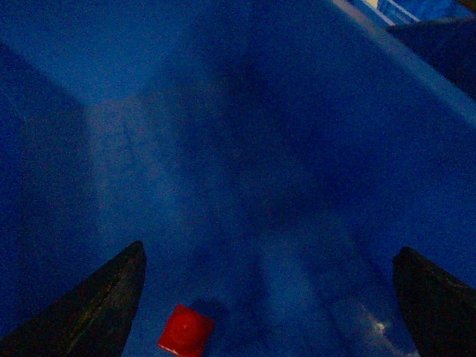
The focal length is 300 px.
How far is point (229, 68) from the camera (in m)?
0.44
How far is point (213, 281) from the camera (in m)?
0.27
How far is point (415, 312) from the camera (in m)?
0.09
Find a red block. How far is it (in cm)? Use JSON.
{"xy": [187, 329], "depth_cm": 20.1}
